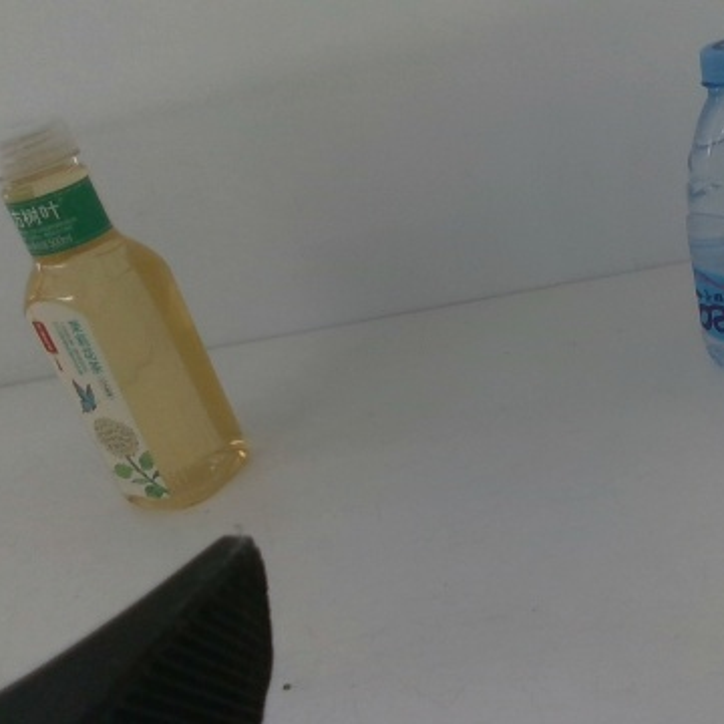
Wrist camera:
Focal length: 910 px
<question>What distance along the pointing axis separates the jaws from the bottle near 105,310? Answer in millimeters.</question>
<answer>about 316 millimeters</answer>
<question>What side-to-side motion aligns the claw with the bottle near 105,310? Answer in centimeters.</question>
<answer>left 19.4 centimeters</answer>
